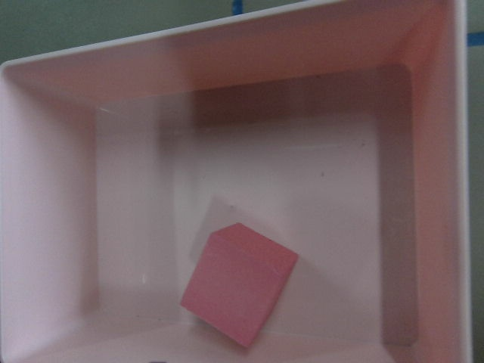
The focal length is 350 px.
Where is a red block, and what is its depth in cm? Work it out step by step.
Pixel: (243, 270)
Endpoints: (213, 325), (261, 235)
Span in the image = sqrt((261 - 213)**2 + (325 - 235)**2) = 102 px
Real span ~ 7.8 cm
Distance = focal length * real span / span in the image = 350 * 7.8 / 102 = 26.8 cm
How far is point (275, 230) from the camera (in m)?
0.292
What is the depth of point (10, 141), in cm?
27.2
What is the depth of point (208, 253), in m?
0.255
